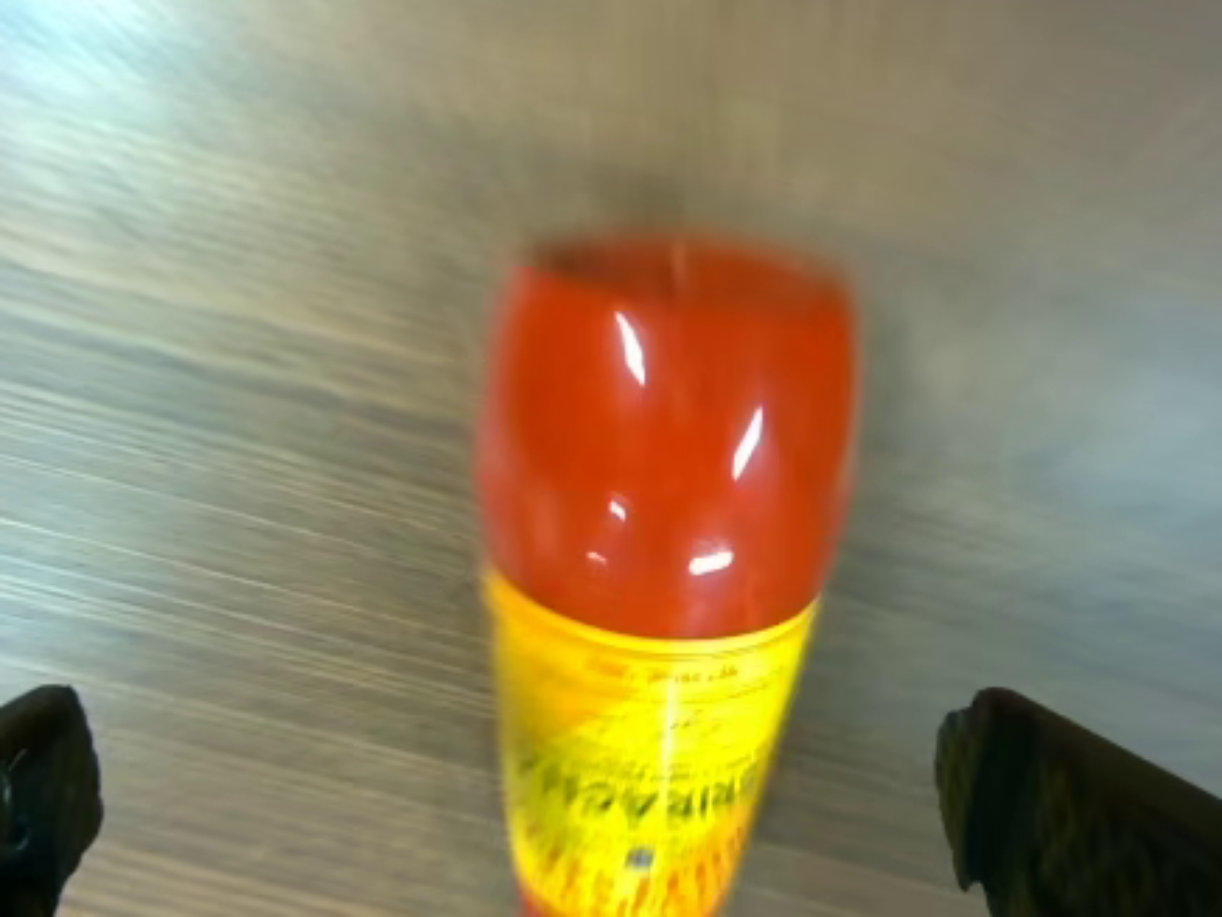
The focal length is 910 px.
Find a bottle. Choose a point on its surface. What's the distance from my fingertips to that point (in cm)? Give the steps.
Where the fingertips would meet: pixel (526, 736), depth ≈ 9.5 cm
Bottle: pixel (665, 430), depth ≈ 13.3 cm
Forward = object depth - fingertip depth = 13.3 - 9.5 = 3.8 cm
Right of the fingertips ≈ 2.0 cm
Down from the fingertips ≈ -3.1 cm
Straight-line distance = √(forward² + right² + down²) = √(3.8² + 2.0² + (-3.1)²) = 5.3 cm
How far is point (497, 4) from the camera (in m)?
0.173
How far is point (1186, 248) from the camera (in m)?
0.182
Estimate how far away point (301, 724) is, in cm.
21.2
